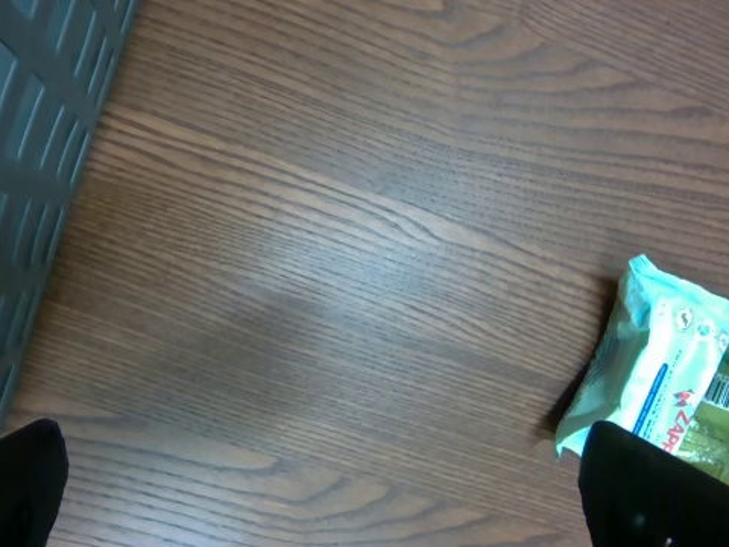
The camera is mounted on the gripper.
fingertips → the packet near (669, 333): 267 mm
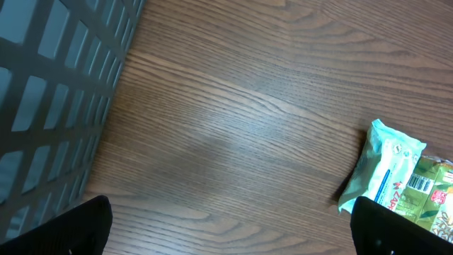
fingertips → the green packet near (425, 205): 325 mm
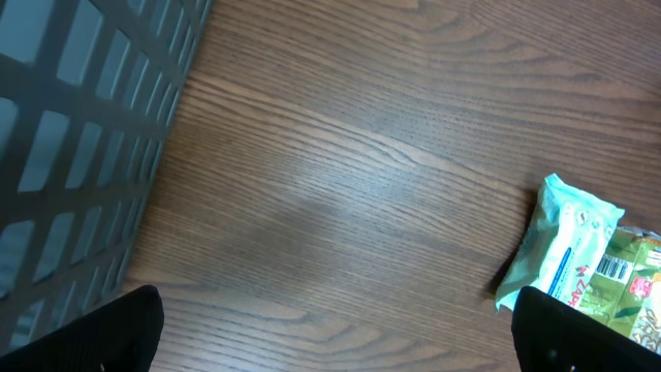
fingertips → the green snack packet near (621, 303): 361 mm
